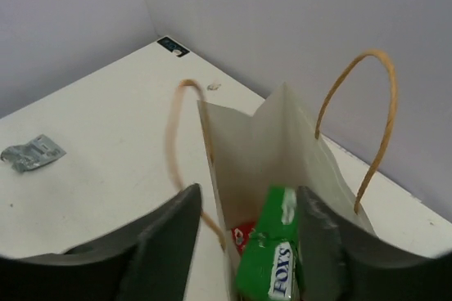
Input: Does the TCP fall short of the bag at (273, 146) after 31 centimetres along its heading?
Output: no
Input: The bag at (273, 146) is on the left or the right of the end effector? Answer in a sentence.
Output: For alignment with the bag at (273, 146), the direction of travel is right.
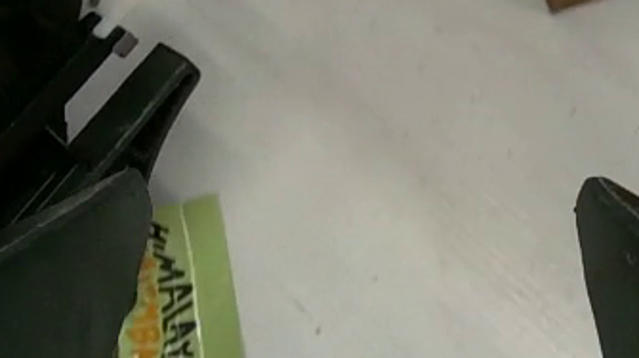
Input: Does the TCP fall short of the green snack after 9.6 centimetres along its heading?
Output: no
Input: The green snack is on the left or the right of the end effector? Answer in a sentence.
Output: For alignment with the green snack, the direction of travel is left.
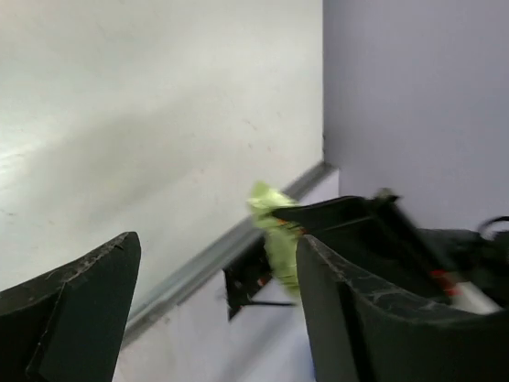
Input: Does the TCP fall short of the green packet after 14 centimetres along its heading?
Output: no
Input: The green packet is on the left or the right of the end effector? Answer in a sentence.
Output: For alignment with the green packet, the direction of travel is right.
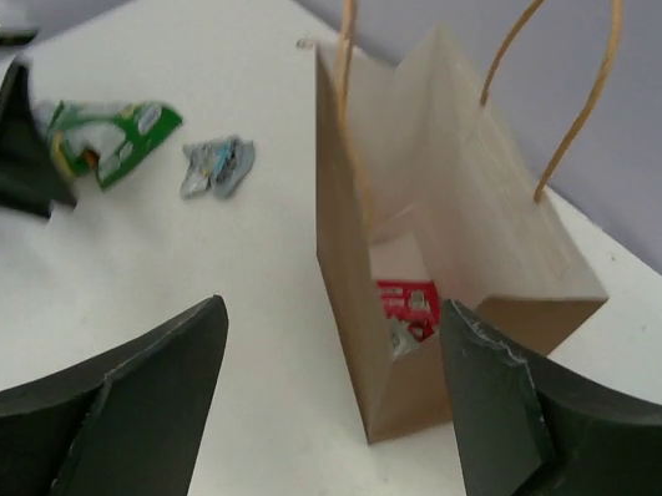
Input: Does the TCP fall short of the red packet after 8.7 centimetres along its heading?
Output: yes
Input: The paper bag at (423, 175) is on the left or the right of the end effector? Answer in a sentence.
Output: For alignment with the paper bag, the direction of travel is right.
